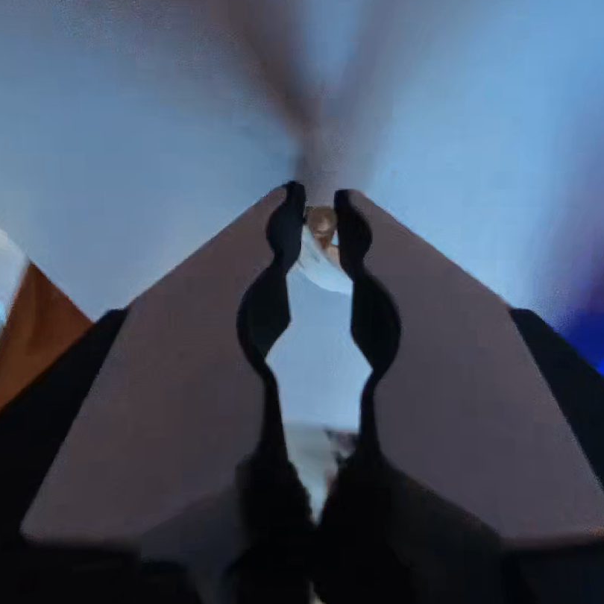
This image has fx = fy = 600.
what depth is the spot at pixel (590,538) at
around 2.5 inches

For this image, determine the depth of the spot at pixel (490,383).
around 3.2 inches

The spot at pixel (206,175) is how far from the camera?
around 6.8 inches

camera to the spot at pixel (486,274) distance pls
around 8.0 inches

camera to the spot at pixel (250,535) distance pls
around 3.0 inches

